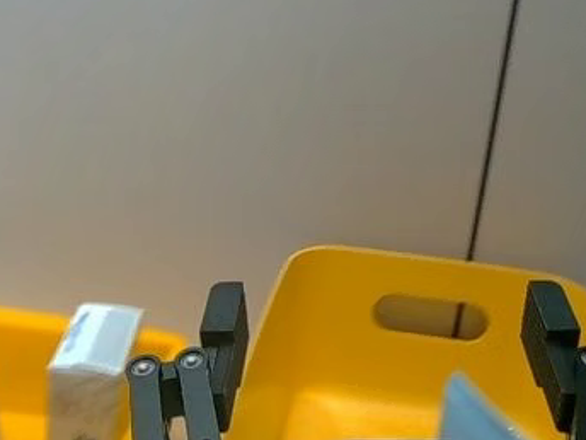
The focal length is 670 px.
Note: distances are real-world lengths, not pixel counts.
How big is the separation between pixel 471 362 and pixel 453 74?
202 mm

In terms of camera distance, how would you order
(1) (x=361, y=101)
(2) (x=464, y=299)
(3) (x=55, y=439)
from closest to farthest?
(3) (x=55, y=439), (1) (x=361, y=101), (2) (x=464, y=299)

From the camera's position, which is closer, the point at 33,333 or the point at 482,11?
the point at 482,11

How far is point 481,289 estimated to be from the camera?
1.483 feet

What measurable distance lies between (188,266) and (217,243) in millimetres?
29

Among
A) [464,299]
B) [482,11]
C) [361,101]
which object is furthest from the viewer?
[464,299]

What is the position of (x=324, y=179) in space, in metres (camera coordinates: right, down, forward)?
(0.022, -0.027, 0.448)

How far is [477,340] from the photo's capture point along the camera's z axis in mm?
465

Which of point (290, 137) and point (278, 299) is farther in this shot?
point (290, 137)

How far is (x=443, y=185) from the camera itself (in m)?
0.438

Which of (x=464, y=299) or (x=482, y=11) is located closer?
(x=482, y=11)

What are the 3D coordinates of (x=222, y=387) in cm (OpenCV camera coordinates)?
(-1.5, 3.6, 14.8)

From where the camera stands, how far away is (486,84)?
0.409 m

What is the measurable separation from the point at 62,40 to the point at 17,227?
0.465 ft

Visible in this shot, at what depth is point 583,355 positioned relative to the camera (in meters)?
0.146

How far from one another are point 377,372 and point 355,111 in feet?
0.616

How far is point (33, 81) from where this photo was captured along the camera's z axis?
44.8 cm

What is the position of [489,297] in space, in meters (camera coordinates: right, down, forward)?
(0.134, 0.053, 0.452)

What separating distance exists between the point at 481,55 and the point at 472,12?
2.7 cm

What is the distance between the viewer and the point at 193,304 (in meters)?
0.498

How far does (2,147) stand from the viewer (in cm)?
47.0

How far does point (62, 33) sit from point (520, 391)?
1.284ft

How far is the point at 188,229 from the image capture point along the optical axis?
0.475 m
